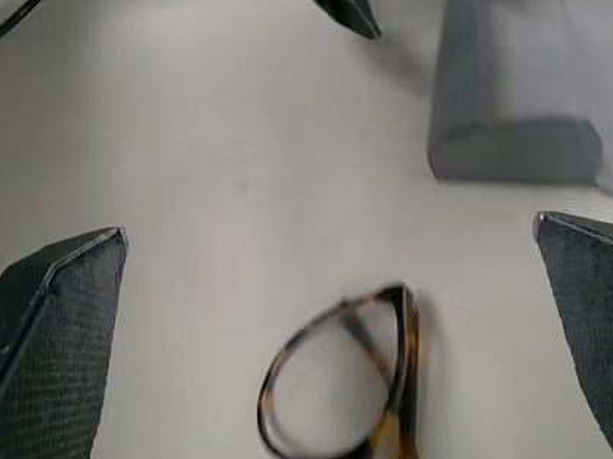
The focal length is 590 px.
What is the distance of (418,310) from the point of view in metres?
0.184

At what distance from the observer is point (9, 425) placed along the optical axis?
2.30 inches

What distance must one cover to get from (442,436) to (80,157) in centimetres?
17.8

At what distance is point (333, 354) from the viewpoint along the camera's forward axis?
17.7 cm

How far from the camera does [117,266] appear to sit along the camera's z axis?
3.78 inches

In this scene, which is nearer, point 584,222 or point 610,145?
point 584,222

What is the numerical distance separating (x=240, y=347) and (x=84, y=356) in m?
0.104

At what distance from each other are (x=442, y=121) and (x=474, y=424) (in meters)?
0.103

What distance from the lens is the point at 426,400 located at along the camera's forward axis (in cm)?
16.5

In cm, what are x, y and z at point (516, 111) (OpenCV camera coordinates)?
(8.4, -4.8, 23.6)

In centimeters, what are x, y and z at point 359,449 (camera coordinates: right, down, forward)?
(1.4, 5.9, 15.7)

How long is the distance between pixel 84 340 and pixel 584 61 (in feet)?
0.831

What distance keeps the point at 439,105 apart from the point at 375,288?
74 mm

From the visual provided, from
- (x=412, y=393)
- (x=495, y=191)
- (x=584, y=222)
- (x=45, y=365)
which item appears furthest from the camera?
(x=495, y=191)

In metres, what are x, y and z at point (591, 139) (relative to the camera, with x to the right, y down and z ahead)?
(0.097, -0.031, 0.201)

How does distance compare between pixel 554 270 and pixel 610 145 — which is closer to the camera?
pixel 554 270

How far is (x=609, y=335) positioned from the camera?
0.083 meters

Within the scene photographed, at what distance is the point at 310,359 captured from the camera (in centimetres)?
17.6

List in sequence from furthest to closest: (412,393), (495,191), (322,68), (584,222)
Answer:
(322,68)
(495,191)
(412,393)
(584,222)

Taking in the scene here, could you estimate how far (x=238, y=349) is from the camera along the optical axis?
0.179 meters

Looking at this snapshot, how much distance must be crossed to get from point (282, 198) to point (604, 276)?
144 millimetres

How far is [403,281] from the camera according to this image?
0.629 ft

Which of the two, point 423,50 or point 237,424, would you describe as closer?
point 237,424
